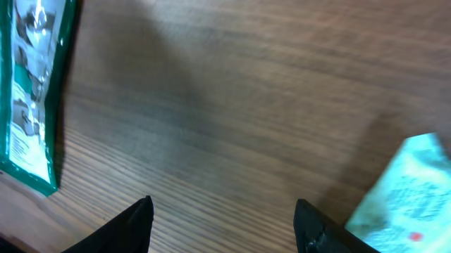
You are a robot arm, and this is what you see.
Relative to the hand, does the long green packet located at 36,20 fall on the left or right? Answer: I'd say left.
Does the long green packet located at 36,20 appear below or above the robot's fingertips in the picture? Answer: The long green packet located at 36,20 appears above the robot's fingertips in the picture.
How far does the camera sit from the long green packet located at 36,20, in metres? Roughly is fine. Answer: Roughly 0.19 metres from the viewpoint.
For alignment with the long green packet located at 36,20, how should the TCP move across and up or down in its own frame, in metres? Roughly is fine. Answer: It's 0.16 metres to the left and 0.07 metres up in the gripper's frame.
